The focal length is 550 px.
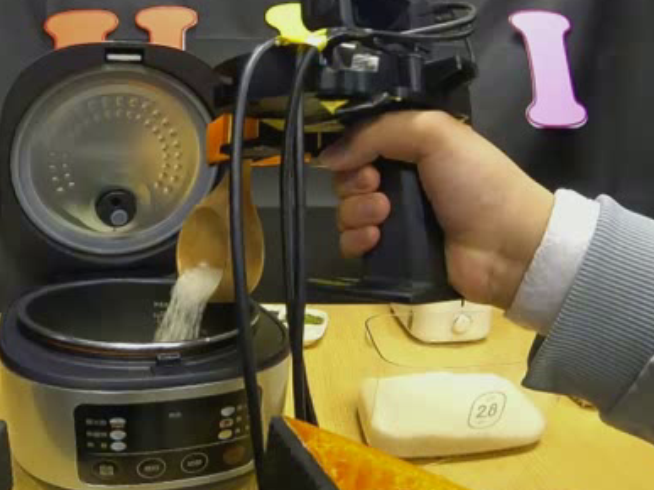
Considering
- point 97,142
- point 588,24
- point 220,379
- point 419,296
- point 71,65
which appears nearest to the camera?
point 419,296

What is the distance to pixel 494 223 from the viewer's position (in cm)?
25.0

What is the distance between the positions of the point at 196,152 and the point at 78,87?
13.2 cm

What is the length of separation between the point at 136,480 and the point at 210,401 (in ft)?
0.282

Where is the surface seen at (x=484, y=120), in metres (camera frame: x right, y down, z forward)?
(0.335, -0.272, 1.056)

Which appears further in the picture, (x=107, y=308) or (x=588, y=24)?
(x=588, y=24)

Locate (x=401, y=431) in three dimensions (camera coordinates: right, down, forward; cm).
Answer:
(7.5, 18.3, 44.9)

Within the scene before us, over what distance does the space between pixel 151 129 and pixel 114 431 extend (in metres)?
0.300

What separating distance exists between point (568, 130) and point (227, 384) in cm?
98.3

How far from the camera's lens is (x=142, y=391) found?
12.02 inches

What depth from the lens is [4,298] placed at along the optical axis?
963mm

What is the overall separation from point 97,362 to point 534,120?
100.3 centimetres

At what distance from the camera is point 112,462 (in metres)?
0.310

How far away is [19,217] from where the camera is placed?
0.422 meters

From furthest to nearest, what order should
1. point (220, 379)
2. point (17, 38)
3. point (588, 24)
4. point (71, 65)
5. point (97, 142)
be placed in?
point (588, 24), point (17, 38), point (97, 142), point (71, 65), point (220, 379)

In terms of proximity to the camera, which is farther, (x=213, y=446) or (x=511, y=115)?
(x=511, y=115)

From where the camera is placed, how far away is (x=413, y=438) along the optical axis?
44.5cm

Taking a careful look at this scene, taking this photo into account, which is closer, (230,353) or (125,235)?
(230,353)

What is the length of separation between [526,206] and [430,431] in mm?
282

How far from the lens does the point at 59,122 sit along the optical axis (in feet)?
1.345

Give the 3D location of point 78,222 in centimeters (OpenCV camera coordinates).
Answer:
(-22.8, -2.2, 46.0)

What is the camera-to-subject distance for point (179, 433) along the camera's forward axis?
0.324m

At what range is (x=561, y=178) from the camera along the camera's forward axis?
105.1cm
